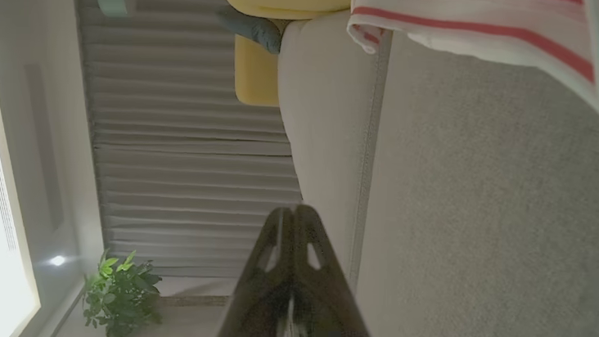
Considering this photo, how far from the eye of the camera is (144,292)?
3.594 meters

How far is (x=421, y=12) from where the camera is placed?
0.175 meters

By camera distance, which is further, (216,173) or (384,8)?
(216,173)

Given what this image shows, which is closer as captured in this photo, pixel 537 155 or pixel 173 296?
pixel 537 155

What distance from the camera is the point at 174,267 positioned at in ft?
13.549

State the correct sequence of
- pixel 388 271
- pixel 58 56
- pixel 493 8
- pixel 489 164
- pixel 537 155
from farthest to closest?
1. pixel 58 56
2. pixel 388 271
3. pixel 489 164
4. pixel 537 155
5. pixel 493 8

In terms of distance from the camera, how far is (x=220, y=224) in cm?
402.0

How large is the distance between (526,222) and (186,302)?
3.949m

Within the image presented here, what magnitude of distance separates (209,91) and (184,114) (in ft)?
1.041

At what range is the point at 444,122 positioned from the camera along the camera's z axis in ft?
0.853

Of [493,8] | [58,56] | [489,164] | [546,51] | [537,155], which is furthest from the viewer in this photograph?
[58,56]

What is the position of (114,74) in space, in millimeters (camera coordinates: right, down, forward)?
(-1642, -829, 3563)

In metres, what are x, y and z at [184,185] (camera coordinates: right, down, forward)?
(-1.116, 0.164, 3.885)

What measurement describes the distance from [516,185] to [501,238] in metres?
0.028

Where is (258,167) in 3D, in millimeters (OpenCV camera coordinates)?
(-401, -10, 3900)

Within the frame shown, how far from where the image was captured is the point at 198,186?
3.902 meters

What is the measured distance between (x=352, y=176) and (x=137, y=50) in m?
3.396

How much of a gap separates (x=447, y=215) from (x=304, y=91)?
0.942m

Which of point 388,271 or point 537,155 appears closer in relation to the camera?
point 537,155

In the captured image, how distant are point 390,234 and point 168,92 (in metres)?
3.604

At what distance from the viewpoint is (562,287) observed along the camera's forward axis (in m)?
0.159

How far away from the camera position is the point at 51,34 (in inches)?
130.35

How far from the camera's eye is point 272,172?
3.923m
